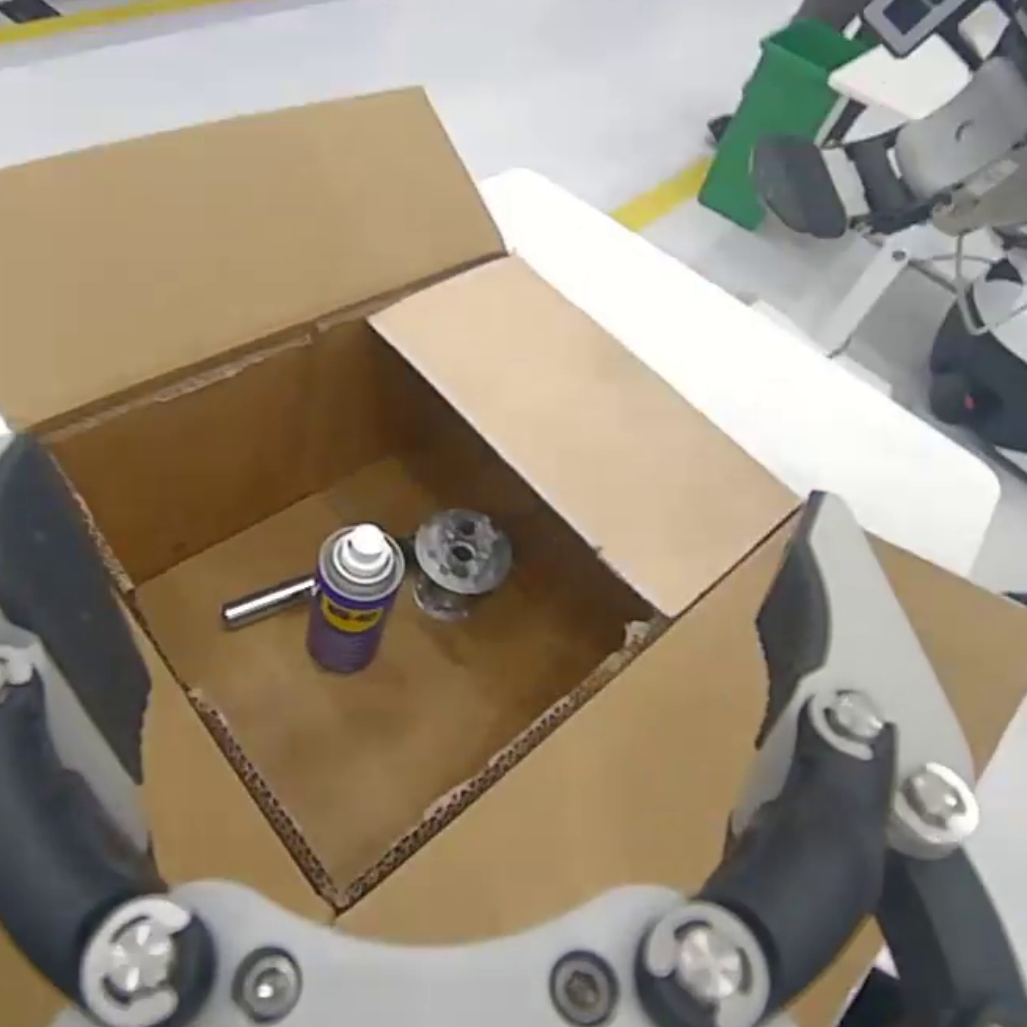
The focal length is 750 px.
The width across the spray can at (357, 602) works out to 0.042 metres.
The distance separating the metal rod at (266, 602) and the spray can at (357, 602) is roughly 0.106 metres.
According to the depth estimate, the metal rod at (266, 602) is 0.460 metres from the camera.
